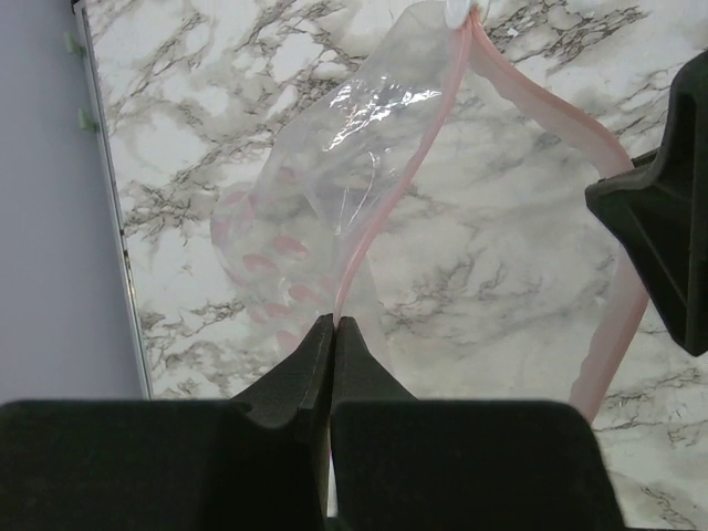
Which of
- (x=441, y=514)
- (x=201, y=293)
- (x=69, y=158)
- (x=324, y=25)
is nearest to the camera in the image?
(x=441, y=514)

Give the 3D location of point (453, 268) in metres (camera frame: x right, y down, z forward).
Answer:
(0.082, -0.002, 0.372)

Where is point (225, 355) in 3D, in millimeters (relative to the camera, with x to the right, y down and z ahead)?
(-144, 92, 469)

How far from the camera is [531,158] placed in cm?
34.4

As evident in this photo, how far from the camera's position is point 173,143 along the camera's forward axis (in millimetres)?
484

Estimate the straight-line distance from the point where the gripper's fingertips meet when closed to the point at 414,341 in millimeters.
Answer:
250

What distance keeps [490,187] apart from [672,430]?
0.745 feet

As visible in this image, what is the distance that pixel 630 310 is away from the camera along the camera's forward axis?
0.32 m

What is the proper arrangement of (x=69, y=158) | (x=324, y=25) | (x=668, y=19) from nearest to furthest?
(x=668, y=19), (x=324, y=25), (x=69, y=158)

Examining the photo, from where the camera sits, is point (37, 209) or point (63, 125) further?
point (63, 125)

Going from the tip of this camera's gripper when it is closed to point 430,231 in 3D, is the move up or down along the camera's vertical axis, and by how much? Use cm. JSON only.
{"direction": "up", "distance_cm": 5.3}

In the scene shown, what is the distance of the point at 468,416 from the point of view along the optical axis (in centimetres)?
3.2

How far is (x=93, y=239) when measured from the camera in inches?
21.32

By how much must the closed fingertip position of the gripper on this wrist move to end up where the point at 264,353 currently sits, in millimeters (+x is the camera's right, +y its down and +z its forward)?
(-89, 67, 300)

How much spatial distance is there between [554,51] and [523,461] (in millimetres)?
382

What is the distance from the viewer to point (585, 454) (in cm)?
3.1

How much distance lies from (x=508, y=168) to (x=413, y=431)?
354 millimetres

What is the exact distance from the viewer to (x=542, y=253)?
34.4 cm

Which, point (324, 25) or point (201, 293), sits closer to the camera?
point (324, 25)

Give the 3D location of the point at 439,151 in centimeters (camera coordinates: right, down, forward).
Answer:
(7.0, -10.3, 37.2)

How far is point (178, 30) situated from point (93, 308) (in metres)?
0.34

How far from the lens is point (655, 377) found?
1.046 feet

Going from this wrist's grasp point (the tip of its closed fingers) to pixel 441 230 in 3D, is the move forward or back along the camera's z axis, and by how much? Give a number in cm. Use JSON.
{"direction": "forward", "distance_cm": 22.5}

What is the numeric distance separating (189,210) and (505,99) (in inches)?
13.38

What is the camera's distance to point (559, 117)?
33.4 cm

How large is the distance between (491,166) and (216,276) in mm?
301
